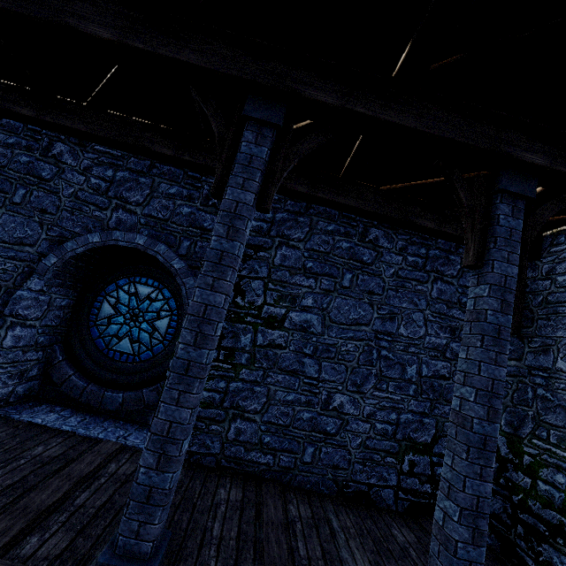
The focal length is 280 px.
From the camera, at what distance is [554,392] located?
15.6ft

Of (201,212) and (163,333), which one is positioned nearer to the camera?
(201,212)

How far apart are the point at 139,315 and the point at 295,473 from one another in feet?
15.9

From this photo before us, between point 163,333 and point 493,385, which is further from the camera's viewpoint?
point 163,333

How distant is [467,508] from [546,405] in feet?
10.5

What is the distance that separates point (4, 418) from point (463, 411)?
24.4ft

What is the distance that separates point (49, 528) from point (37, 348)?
12.6 feet

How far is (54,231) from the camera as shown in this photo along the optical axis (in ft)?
18.9

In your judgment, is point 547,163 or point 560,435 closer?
point 547,163

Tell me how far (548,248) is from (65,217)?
9.72 metres

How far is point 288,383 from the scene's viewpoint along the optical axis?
18.6 ft

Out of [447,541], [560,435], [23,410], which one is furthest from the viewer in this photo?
[23,410]

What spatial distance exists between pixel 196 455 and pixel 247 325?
2.60 m

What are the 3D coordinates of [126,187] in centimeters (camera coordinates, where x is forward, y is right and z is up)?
(604, -335, 203)

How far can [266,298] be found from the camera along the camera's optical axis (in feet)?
19.4

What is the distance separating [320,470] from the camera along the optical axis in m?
5.48

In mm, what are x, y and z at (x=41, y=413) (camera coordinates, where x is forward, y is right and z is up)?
(5590, -4778, -2577)

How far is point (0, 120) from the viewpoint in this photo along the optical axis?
19.8ft

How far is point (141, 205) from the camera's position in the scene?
6.00 m

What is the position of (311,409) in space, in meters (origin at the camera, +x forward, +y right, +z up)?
(5.63, 0.57, -2.53)

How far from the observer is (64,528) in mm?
3213

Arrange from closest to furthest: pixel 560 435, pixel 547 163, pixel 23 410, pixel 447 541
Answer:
pixel 447 541 → pixel 547 163 → pixel 560 435 → pixel 23 410

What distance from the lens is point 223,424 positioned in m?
5.46
